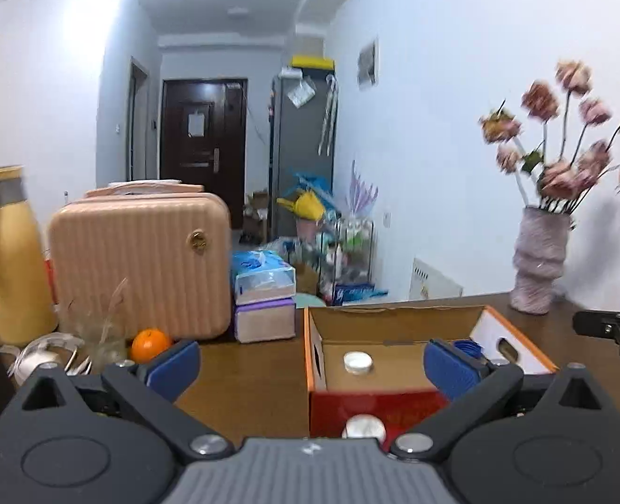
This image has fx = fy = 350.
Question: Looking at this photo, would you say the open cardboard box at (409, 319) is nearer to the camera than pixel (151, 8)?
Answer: Yes

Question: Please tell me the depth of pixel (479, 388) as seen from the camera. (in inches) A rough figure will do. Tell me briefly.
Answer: The estimated depth of pixel (479, 388) from the camera is 3 in.

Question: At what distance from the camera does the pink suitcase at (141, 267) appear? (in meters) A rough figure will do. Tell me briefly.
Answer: The z-distance from the camera to the pink suitcase at (141, 267) is 0.49 m.

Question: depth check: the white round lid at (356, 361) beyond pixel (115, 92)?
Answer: No

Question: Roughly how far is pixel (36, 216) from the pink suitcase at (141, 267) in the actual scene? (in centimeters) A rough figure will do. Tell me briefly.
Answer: Between pixel (36, 216) and the pink suitcase at (141, 267), the distance is 260 cm.

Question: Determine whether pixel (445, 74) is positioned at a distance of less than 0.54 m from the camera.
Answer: No

